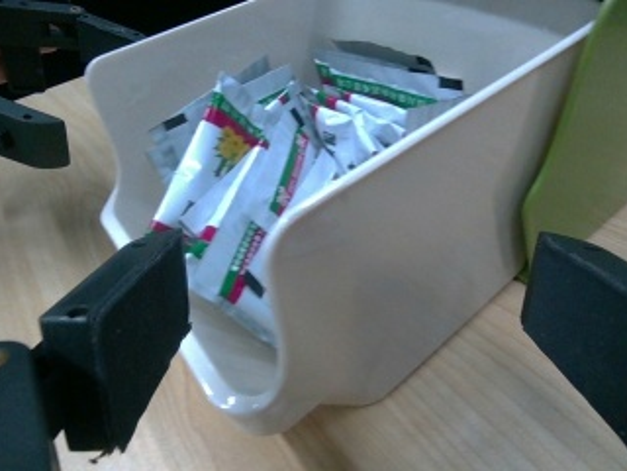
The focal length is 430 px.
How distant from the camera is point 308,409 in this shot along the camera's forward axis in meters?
0.127

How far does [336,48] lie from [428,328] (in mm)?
143

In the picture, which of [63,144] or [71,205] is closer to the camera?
[63,144]

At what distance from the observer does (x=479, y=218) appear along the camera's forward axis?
13.7cm

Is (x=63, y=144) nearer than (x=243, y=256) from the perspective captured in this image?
No

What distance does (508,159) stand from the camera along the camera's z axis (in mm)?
127

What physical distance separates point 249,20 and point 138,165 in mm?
82

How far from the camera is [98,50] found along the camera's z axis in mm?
229

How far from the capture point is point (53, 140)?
16.7 cm

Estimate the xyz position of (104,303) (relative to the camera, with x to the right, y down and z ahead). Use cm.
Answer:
(-3.1, 1.0, 6.3)

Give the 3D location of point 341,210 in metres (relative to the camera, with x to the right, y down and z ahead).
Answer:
(0.006, -0.005, 0.089)

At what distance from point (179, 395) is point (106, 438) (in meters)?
0.124

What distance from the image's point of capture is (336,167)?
0.188 meters

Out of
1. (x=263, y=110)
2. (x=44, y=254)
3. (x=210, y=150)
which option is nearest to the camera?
(x=210, y=150)

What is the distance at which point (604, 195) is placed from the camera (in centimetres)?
19.0

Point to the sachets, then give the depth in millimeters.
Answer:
[234,165], 173 millimeters

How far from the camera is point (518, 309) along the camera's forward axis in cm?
18.9

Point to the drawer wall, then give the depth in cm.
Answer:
[408,236], 11.4 cm

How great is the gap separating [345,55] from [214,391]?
0.515ft
